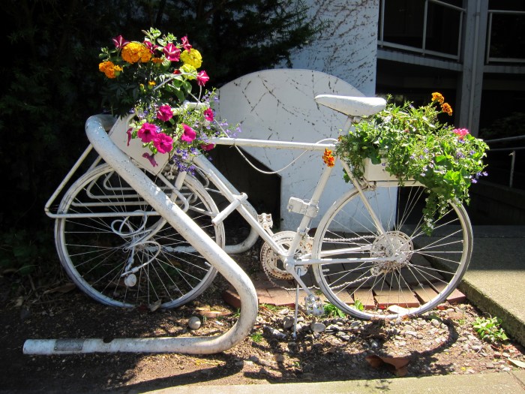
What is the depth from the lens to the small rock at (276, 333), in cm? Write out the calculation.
Edges: (263, 327), (285, 338)
Real span across the view: about 15.1 cm
Span in the image = sqrt((285 - 263)^2 + (338 - 327)^2) = 25 px
Focal length: about 480 px
Depth = focal length * real span / span in the image = 480 * 15.1 / 25 = 289.9 cm
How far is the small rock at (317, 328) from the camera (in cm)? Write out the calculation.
Edges: (310, 327), (325, 327)
Real span across the view: about 9.1 cm
Span in the image = 325 - 310 = 15 px
Depth = focal length * real span / span in the image = 480 * 9.1 / 15 = 291.2 cm
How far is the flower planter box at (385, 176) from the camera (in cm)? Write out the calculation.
Edges: (363, 175), (422, 185)
Real span across the view: about 34.5 cm
Span in the image = sqrt((422 - 363)^2 + (185 - 175)^2) = 60 px
Depth = focal length * real span / span in the image = 480 * 34.5 / 60 = 276.0 cm
